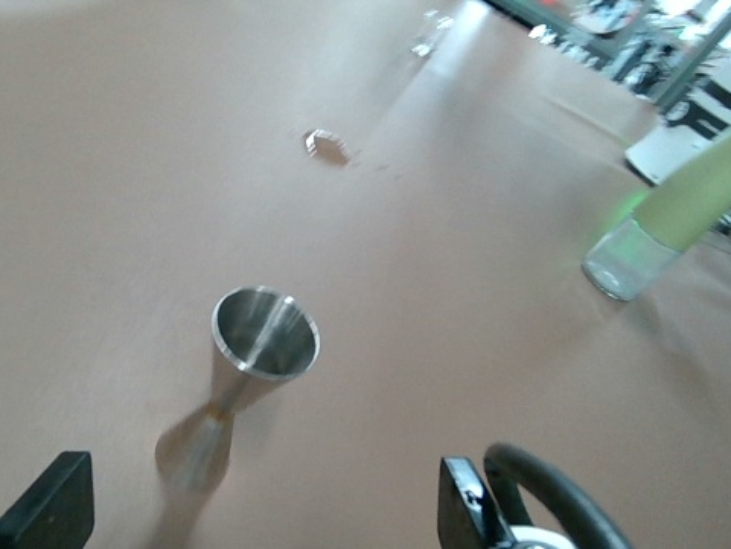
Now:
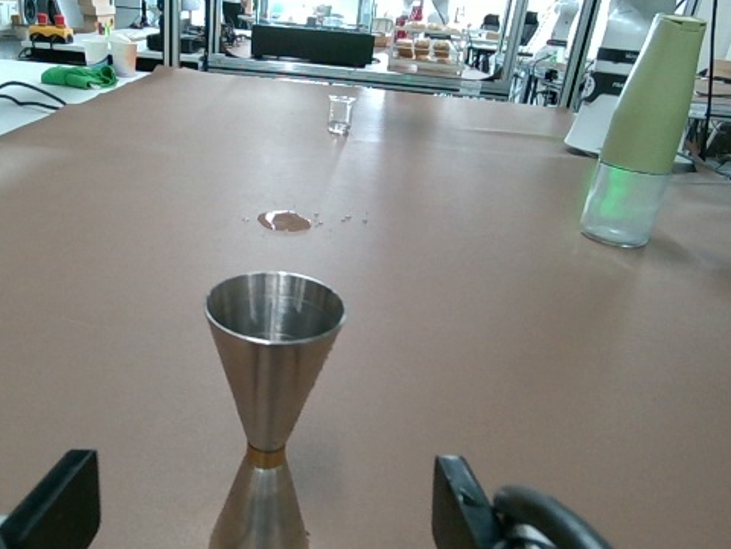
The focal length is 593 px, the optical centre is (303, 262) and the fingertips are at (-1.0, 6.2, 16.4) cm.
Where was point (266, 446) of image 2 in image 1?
[222, 407]
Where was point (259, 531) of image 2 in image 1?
[195, 457]
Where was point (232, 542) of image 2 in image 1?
[172, 453]
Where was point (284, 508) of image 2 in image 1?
[218, 450]
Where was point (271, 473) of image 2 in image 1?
[219, 426]
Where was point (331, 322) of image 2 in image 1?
[303, 357]
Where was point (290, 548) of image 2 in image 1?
[212, 473]
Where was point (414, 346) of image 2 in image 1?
[380, 329]
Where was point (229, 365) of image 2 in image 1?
[215, 361]
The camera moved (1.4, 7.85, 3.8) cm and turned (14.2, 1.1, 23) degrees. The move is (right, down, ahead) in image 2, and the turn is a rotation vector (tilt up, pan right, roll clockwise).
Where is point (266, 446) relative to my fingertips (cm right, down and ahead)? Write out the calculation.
In image 1: (222, 407)
Lens distortion: small
Without the rotation = (222, 407) rotated by (-14.2, -1.1, -23) degrees = (303, 599)
Parallax in y = 599 - 446 = 153 px
Pixels from centre = 599 - 262 = 337 px
Depth = (focal length · move down - pixels from centre · move ahead) / parallax = (593 · 7.85 - 337 · 3.8) / 153 = (4655.05 - 1280.6) / 153 = 3374.45 / 153 = 22.1 cm
Right of the camera = (x - centre x) · depth / focal length = (266 - 303) · 22.1 / 593 = -1.4 cm
Down from the camera = (y - centre y) · depth / focal length = (446 - 262) · 22.1 / 593 = 6.9 cm
Offset = (right, down, depth) - fingertips = (-1.4, 6.9, 22.1) - (-1.0, 6.2, 16.4) = (-0.4, 0.7, 5.7) cm
If I closed now, would that point be between the fingertips? no
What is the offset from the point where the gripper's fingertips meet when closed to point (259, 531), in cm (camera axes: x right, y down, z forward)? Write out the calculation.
In image 1: (195, 457)
Lens distortion: small
Without the rotation = (195, 457) rotated by (-14.2, -1.1, -23) degrees = (297, 670)
Parallax in y = 670 - 531 = 139 px
Pixels from centre = 670 - 262 = 408 px
Depth = (focal length · move down - pixels from centre · move ahead) / parallax = (593 · 7.85 - 408 · 3.8) / 139 = (4655.05 - 1550.4) / 139 = 3104.65 / 139 = 22.3 cm
Right of the camera = (x - centre x) · depth / focal length = (259 - 303) · 22.3 / 593 = -1.7 cm
Down from the camera = (y - centre y) · depth / focal length = (531 - 262) · 22.3 / 593 = 10.1 cm
Offset = (right, down, depth) - fingertips = (-1.7, 10.1, 22.3) - (-1.0, 6.2, 16.4) = (-0.7, 3.9, 5.9) cm
If I closed now, would that point be between the fingertips? no
